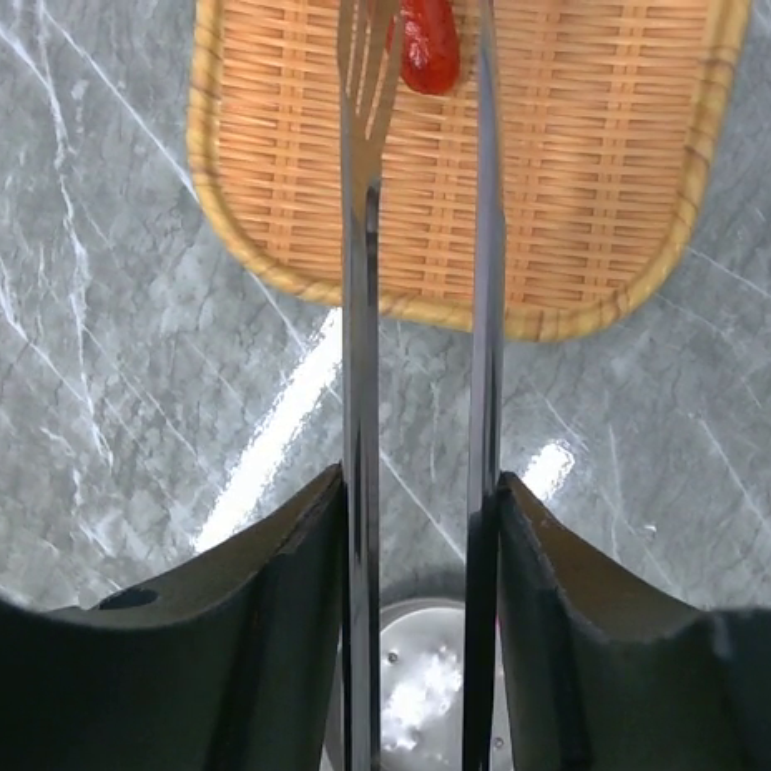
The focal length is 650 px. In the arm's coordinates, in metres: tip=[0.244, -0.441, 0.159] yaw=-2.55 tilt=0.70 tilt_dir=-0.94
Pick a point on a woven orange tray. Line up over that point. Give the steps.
Woven orange tray: pixel (615, 87)
Where the gripper would land: (450, 383)
Gap right in the image ≈ 0.063 m
Gap up in the image ≈ 0.119 m
Image right, in the arm's axes = (cos(yaw), sin(yaw)) = (cos(-2.55), sin(-2.55)) = (-0.830, -0.558)
Image up, in the arm's axes = (-sin(yaw), cos(yaw)) = (0.558, -0.830)
Move = gap right · image right + gap up · image up = 0.063 · (-0.830, -0.558) + 0.119 · (0.558, -0.830) = (0.014, -0.134) m
Target = tip + move = (0.244, -0.441) + (0.014, -0.134) = (0.258, -0.575) m
Distance to move = √(0.014² + (-0.134)²) = 0.135 m
Lined up before the move (within 0.02 m)? 0.135 ≥ 0.02, so no
